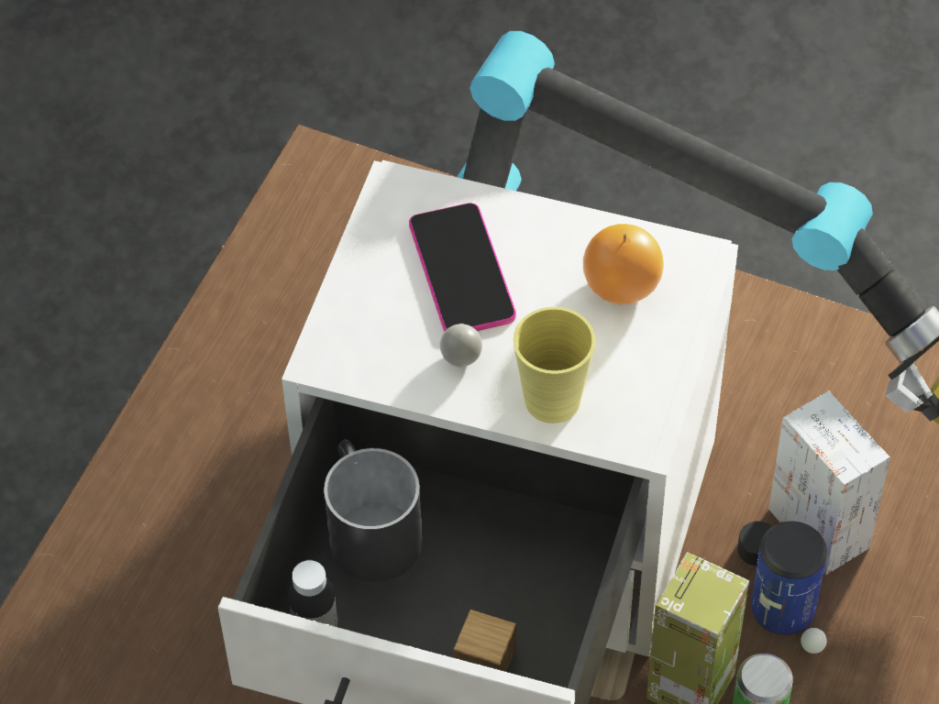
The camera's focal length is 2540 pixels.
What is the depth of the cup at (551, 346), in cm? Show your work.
True size ≈ 10.8 cm
Endpoints: (534, 417), (562, 307)
Size in pixels = √((562 − 534)² + (417 − 307)²) = 114 px
Distance from the camera = focal length × true size / size in pixels = 2540 × 10.8 / 114 = 240.6 cm
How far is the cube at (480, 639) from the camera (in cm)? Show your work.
True size ≈ 5.3 cm
Endpoints: (460, 633), (514, 650)
Size in pixels = √((514 − 460)² + (650 − 633)²) = 57 px
Distance from the camera = focal length × true size / size in pixels = 2540 × 5.3 / 57 = 236.2 cm
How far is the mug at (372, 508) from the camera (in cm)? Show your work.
True size ≈ 12.8 cm
Endpoints: (369, 449), (376, 581)
Size in pixels = √((376 − 369)² + (581 − 449)²) = 132 px
Distance from the camera = focal length × true size / size in pixels = 2540 × 12.8 / 132 = 246.3 cm
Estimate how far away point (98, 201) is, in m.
4.126
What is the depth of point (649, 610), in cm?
250.6
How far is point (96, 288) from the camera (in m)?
4.025
